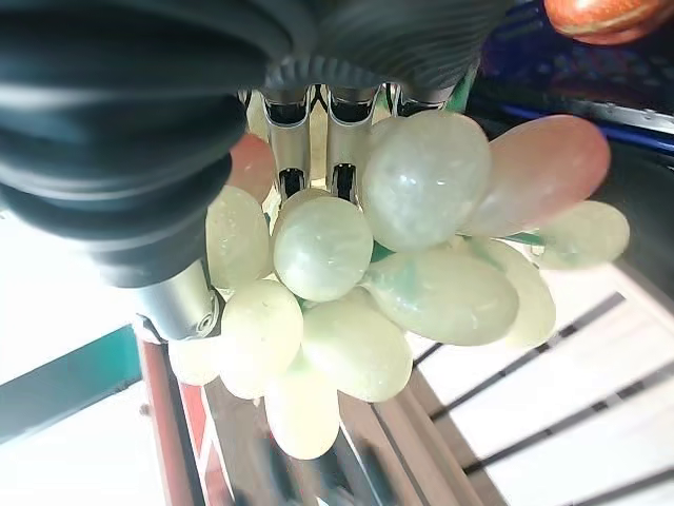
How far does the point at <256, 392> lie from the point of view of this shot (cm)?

10.0 cm.

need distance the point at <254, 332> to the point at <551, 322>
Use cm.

roughly 9.7 cm

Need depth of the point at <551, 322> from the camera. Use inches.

4.4 in or so.

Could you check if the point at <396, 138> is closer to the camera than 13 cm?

Yes

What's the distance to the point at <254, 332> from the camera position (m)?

Roughly 0.092 m from the viewpoint.

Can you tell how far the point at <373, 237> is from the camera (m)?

The camera is 0.100 m from the point at <373, 237>.

